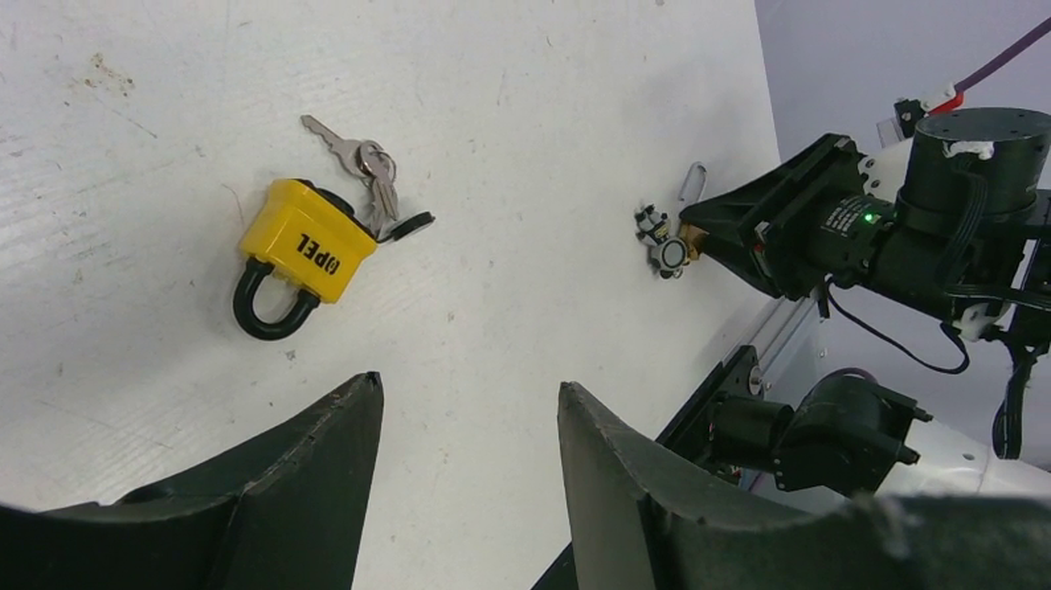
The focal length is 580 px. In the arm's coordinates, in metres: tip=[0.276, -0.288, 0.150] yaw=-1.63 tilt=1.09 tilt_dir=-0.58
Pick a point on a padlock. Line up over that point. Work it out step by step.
Padlock: pixel (309, 244)
Where the gripper would land: (258, 359)
Offset right in the picture ≈ 0.009 m
Offset up in the picture ≈ 0.049 m
Picture right, in the arm's axes = (cos(yaw), sin(yaw)) = (cos(-1.63), sin(-1.63)) = (-0.059, -0.998)
Picture up, in the arm's axes = (-sin(yaw), cos(yaw)) = (0.998, -0.059)
Move = offset right · picture right + offset up · picture up = 0.009 · (-0.059, -0.998) + 0.049 · (0.998, -0.059) = (0.048, -0.012) m
Target = tip + move = (0.276, -0.288) + (0.048, -0.012) = (0.324, -0.300) m
Distance to move = √(0.048² + (-0.012)²) = 0.049 m
Lined up before moving (within 0.02 m)? 0.049 ≥ 0.02, so no
